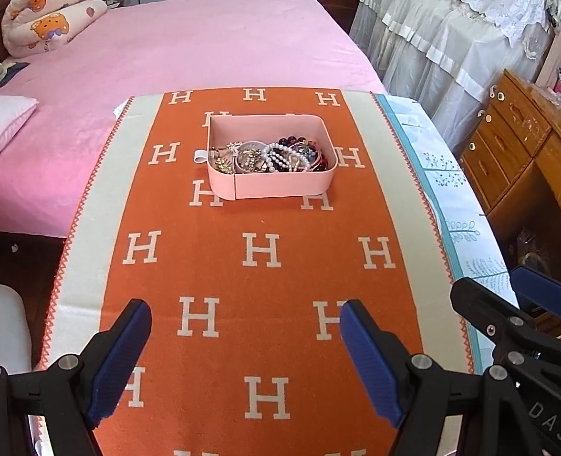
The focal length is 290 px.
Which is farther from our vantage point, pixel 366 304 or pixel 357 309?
pixel 366 304

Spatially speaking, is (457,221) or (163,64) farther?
(163,64)

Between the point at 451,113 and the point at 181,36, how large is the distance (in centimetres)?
131.5

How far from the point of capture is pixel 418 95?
57.25 inches

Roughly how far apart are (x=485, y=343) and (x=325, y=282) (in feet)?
0.822

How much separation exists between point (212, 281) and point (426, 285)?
0.888 ft

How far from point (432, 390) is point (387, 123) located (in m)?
0.556

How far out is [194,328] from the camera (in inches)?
11.55

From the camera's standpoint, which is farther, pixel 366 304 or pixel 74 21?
pixel 74 21

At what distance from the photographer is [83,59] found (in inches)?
36.65

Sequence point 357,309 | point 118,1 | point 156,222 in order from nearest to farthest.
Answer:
point 357,309
point 156,222
point 118,1

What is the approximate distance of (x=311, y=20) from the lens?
49.16 inches

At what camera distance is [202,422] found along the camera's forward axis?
239 millimetres

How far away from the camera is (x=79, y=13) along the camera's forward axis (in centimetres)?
112.1

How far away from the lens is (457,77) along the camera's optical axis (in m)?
1.039

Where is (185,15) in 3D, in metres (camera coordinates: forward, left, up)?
(1.247, 0.489, 1.171)

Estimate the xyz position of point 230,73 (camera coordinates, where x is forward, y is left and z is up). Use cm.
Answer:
(83.7, 15.0, 49.1)

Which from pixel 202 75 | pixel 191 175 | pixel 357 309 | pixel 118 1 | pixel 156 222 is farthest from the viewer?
pixel 118 1

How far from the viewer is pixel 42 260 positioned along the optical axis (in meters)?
0.942

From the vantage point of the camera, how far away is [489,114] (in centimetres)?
100.8

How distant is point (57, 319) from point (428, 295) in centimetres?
46.6

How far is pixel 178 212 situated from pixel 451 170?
1.595 ft

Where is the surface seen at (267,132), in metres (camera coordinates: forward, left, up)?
(0.450, 0.019, 0.150)
